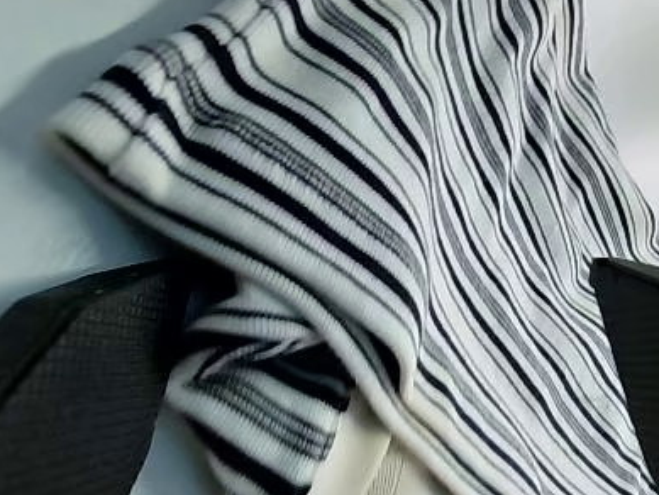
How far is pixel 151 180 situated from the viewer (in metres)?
0.09

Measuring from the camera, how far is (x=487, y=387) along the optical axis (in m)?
0.16

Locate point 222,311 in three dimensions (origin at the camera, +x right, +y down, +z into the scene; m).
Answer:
(-0.018, 0.011, 0.089)

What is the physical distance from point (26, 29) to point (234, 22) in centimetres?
3.4

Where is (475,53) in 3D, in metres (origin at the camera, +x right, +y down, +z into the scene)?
(0.045, -0.061, 0.155)

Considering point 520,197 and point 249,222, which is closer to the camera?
point 249,222

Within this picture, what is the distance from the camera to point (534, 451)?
17.6 cm

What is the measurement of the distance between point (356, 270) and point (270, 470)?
0.122ft

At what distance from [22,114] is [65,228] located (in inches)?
0.77

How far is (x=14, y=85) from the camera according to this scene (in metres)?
0.09

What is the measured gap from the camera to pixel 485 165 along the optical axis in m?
0.17

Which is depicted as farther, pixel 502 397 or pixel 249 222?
pixel 502 397

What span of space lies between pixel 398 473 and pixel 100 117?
10.5 cm

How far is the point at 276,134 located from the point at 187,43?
2.1cm

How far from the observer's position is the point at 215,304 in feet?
0.31

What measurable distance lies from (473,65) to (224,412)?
0.12 m

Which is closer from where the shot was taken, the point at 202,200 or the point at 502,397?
the point at 202,200

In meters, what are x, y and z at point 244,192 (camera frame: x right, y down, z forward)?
(-0.014, -0.009, 0.090)

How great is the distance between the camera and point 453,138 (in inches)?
5.98

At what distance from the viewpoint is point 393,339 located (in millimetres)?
101

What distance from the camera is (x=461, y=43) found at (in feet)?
0.49
